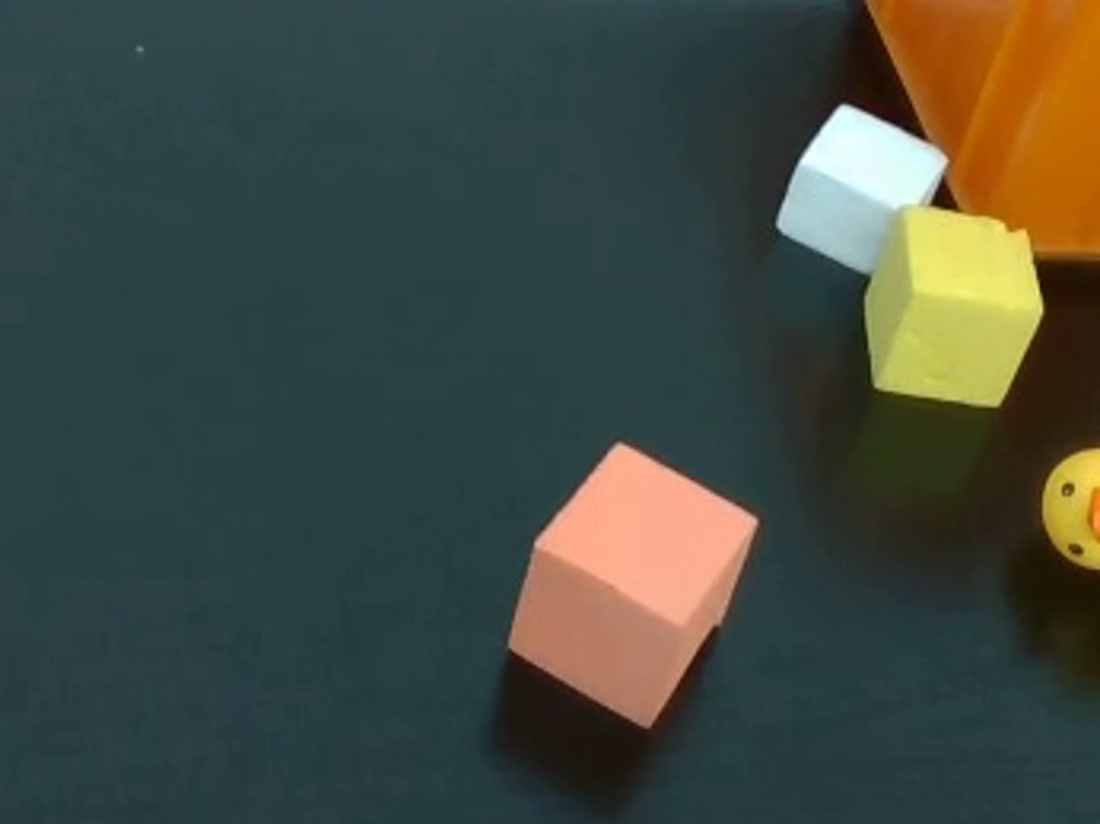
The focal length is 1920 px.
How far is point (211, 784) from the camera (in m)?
0.388
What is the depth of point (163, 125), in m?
0.537
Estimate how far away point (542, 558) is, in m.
0.407
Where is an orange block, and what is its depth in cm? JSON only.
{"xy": [637, 561], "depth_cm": 40.8}
